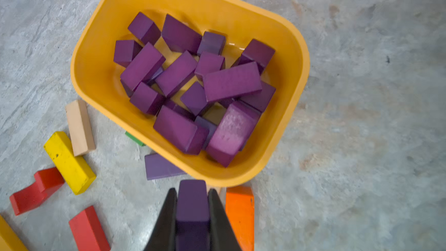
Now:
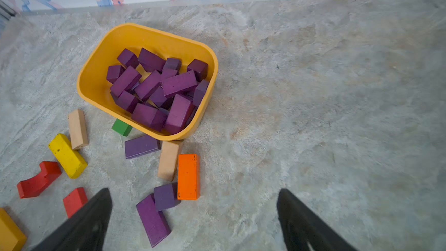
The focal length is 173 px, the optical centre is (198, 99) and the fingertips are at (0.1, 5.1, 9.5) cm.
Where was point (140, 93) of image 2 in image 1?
[164, 86]
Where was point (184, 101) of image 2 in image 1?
[241, 115]
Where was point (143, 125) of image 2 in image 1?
[174, 147]
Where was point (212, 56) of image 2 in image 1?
[298, 42]
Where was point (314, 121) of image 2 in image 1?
[445, 160]
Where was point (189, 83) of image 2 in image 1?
[250, 85]
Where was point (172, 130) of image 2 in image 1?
[217, 156]
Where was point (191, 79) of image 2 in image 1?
[252, 79]
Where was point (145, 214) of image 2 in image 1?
out of view
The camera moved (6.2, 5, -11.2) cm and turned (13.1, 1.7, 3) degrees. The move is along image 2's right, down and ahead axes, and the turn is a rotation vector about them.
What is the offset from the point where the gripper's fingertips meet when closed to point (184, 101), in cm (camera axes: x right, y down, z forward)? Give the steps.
Same point in image 1: (241, 115)
Lens distortion: small
With the camera's turn undone = (241, 115) rotated by (-13.1, -1.7, -3) degrees = (239, 154)
Parallax in x = 239 - 184 = 55 px
Pixels from centre = 239 - 198 = 41 px
Depth = (focal length * move right - pixels from centre * move ahead) / parallax = (173 * 6.2 - 41 * (-11.2)) / 55 = (1072.6 - (-459.2)) / 55 = 1531.8 / 55 = 27.9 cm
Right of the camera = (x - centre x) * depth / focal length = (184 - 198) * 27.9 / 173 = -2.3 cm
Down from the camera = (y - centre y) * depth / focal length = (101 - 99) * 27.9 / 173 = 0.3 cm
From the fingertips = (right, down, depth) - fingertips = (-2.3, 0.3, 27.9) - (0.1, 5.1, 9.5) = (-2.4, -4.8, 18.4) cm
Between the fingers? no
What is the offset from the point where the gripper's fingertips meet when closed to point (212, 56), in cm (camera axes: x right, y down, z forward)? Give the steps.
Same point in image 1: (298, 42)
Lens distortion: small
With the camera's turn undone = (298, 42) rotated by (-13.1, -1.7, -3) degrees = (285, 79)
Parallax in x = 285 - 212 = 73 px
Pixels from centre = 285 - 198 = 87 px
Depth = (focal length * move right - pixels from centre * move ahead) / parallax = (173 * 6.2 - 87 * (-11.2)) / 73 = (1072.6 - (-974.4)) / 73 = 2047 / 73 = 28.0 cm
Right of the camera: about 2.3 cm
Down from the camera: about -6.5 cm
From the fingertips = (right, down, depth) - fingertips = (2.3, -6.5, 28.0) - (0.1, 5.1, 9.5) = (2.2, -11.6, 18.5) cm
Between the fingers? no
